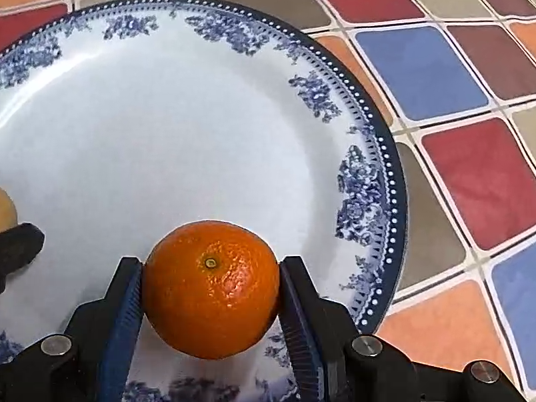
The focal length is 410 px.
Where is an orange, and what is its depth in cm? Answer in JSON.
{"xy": [210, 278], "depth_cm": 10.4}
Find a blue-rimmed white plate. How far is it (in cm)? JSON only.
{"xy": [129, 122], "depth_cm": 18.7}
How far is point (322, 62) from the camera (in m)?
0.195
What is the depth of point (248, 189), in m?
0.169
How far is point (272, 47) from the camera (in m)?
0.203
